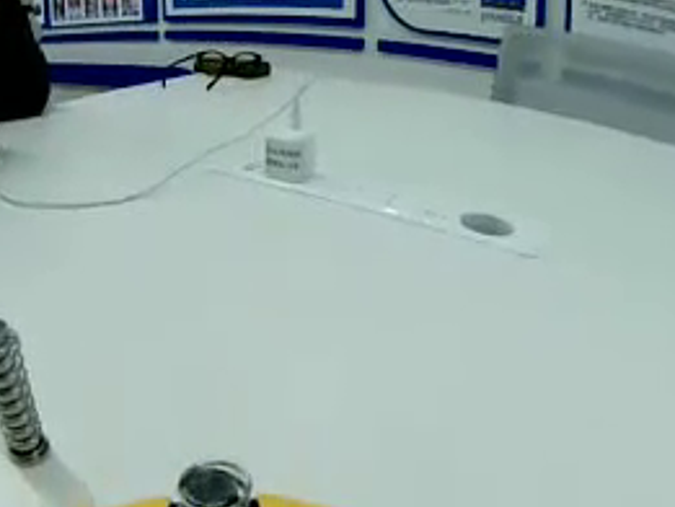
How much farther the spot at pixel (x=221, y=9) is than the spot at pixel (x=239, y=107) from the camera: 176.5 cm.
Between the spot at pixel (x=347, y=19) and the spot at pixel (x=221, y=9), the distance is 72.4 cm.
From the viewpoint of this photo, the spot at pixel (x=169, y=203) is 39.9 cm away.
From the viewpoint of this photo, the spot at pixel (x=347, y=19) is 222.1 cm away.
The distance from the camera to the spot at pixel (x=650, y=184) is 55.2 cm.
